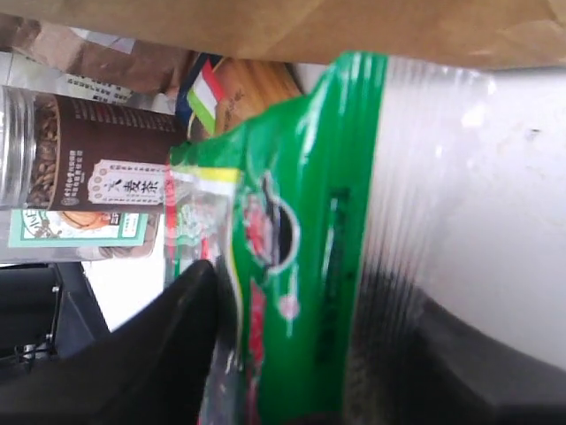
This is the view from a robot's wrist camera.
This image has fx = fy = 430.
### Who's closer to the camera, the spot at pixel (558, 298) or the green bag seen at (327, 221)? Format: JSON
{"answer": "green bag seen at (327, 221)"}

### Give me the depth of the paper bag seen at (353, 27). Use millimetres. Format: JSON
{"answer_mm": 139}

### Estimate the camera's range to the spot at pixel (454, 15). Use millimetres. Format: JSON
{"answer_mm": 131}

